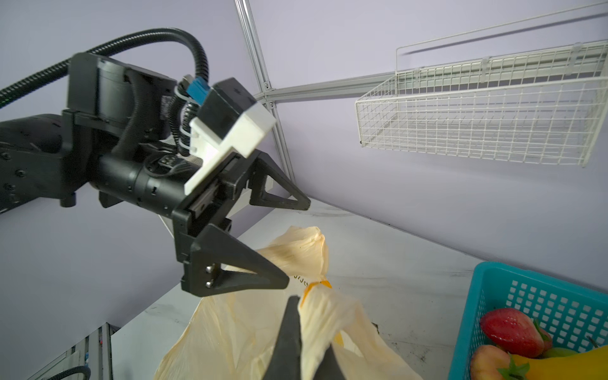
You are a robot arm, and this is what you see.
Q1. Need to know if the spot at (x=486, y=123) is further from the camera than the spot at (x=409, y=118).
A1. No.

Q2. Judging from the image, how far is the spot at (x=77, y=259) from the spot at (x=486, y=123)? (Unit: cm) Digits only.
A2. 95.9

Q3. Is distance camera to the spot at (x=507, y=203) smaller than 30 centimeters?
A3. No.

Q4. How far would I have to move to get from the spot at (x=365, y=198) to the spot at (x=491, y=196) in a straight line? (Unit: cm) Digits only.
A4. 30.9

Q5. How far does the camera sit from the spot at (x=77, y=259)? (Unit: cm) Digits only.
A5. 54.2

